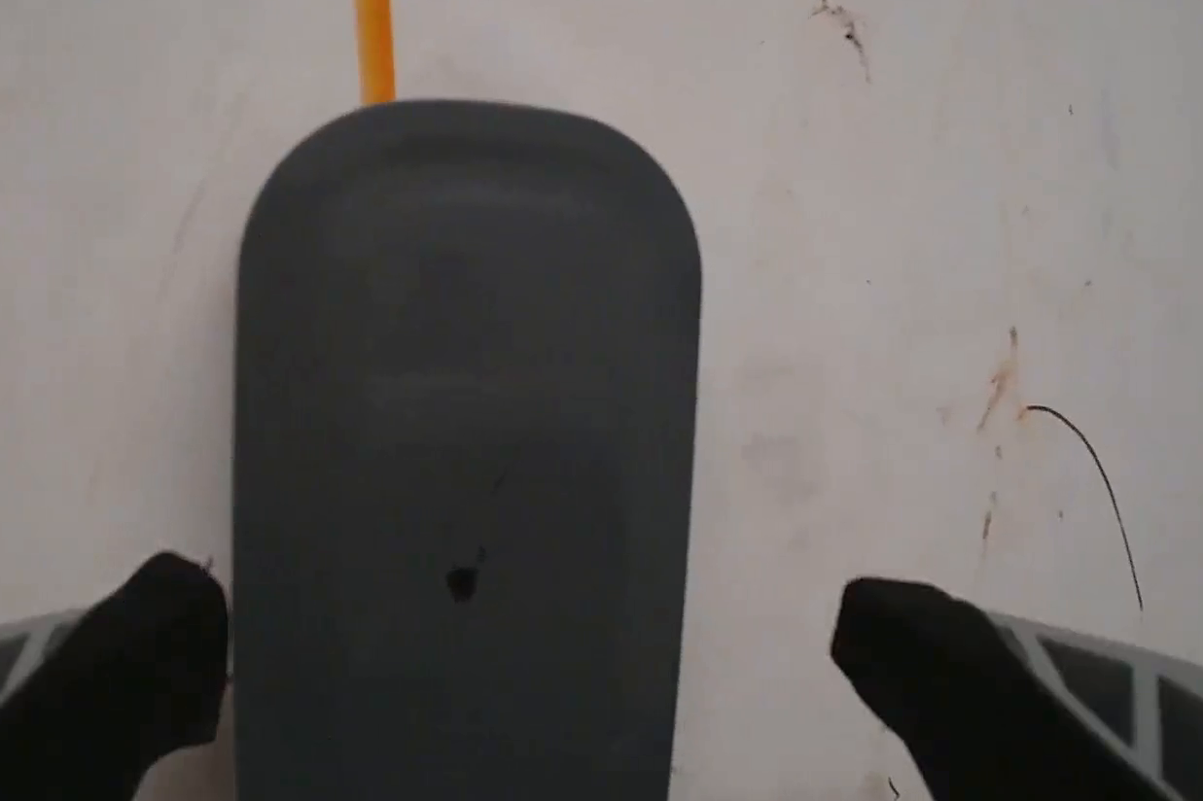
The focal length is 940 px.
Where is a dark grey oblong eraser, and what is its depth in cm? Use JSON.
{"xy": [471, 280], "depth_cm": 10.9}
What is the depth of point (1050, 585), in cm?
17.8
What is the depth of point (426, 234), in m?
0.11
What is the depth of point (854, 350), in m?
0.16
